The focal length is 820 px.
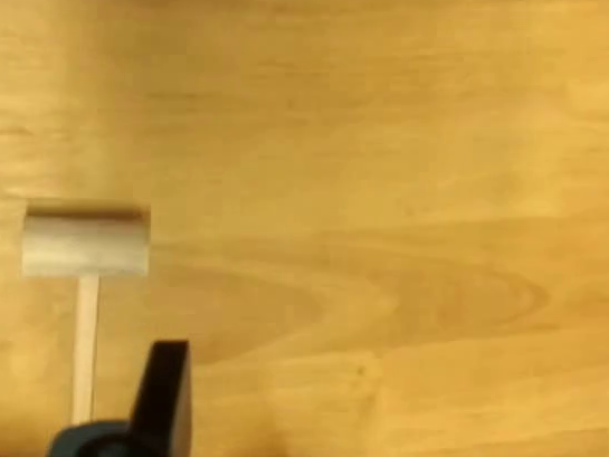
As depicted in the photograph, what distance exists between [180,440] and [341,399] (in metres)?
0.37

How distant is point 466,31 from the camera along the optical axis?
17.50 inches

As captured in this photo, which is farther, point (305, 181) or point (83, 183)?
point (305, 181)

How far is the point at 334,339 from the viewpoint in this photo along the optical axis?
48.1 cm

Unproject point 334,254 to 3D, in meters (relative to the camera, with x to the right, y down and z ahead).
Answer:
(0.017, 0.015, 0.464)

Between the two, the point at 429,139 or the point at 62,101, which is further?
the point at 429,139

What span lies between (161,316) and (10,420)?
0.10 m

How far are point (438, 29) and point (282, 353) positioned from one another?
0.648ft

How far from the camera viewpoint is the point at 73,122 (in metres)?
0.40

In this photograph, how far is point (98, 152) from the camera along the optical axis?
0.41 meters

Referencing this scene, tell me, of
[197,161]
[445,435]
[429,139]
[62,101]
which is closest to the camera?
[62,101]

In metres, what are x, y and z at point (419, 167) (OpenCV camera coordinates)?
(0.063, -0.034, 0.462)

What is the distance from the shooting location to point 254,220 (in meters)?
0.45

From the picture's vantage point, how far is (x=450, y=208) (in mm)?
475

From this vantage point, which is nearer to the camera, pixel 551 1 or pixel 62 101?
pixel 62 101

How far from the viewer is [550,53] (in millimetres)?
461

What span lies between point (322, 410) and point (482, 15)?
242 mm

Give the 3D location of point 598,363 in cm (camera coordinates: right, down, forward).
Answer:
(19.0, 8.8, 53.8)

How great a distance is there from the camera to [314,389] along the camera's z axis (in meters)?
0.49

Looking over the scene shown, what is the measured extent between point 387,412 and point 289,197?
157 mm

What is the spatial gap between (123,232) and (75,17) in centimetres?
10.5

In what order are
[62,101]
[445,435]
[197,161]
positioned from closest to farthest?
[62,101]
[197,161]
[445,435]

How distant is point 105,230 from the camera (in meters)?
0.40
